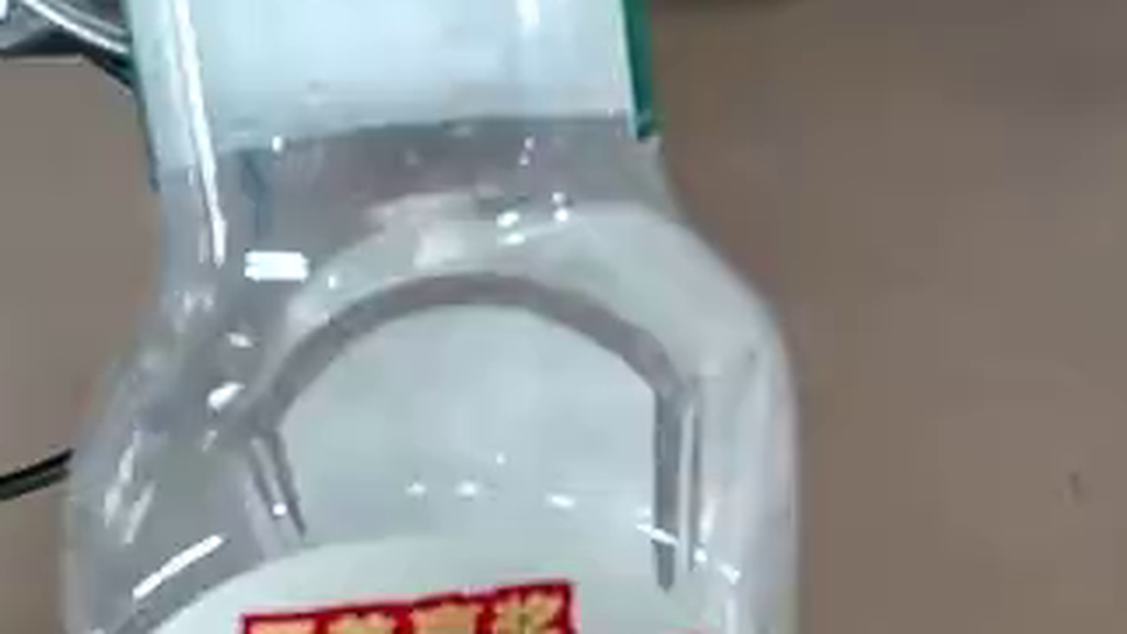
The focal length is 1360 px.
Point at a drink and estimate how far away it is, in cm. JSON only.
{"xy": [435, 306], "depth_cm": 9.6}
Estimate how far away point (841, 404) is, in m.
0.520
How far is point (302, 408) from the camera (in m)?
0.094
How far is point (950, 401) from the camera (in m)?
0.506
